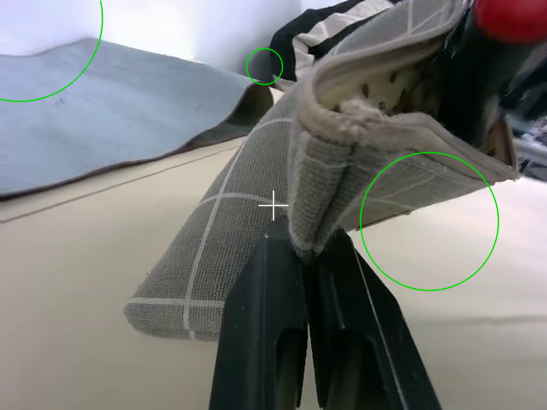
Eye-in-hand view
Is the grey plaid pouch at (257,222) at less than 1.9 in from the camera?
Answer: no
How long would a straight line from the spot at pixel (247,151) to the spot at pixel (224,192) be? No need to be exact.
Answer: The straight-line distance between the spot at pixel (247,151) and the spot at pixel (224,192) is 1 in.
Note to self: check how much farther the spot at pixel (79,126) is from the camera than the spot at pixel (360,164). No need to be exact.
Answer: Relative to the camera, the spot at pixel (79,126) is deeper than the spot at pixel (360,164) by 12 in.
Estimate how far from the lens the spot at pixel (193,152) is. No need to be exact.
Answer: The camera's distance to the spot at pixel (193,152) comes out to 15 in.
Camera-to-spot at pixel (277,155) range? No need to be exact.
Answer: From where the picture was taken, the spot at pixel (277,155) is about 5 in away.
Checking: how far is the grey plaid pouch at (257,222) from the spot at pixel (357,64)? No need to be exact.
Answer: Measured in 3D, the distance from the grey plaid pouch at (257,222) to the spot at pixel (357,64) is 2 in.
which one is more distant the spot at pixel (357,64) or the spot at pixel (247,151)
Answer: Comparing the spot at pixel (247,151) and the spot at pixel (357,64), the more distant object is the spot at pixel (247,151).
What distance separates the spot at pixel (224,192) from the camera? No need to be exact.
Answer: Along the camera's viewing axis, the spot at pixel (224,192) is 5 in out.
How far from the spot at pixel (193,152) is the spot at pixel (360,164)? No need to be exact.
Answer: The spot at pixel (360,164) and the spot at pixel (193,152) sit about 13 in from each other.
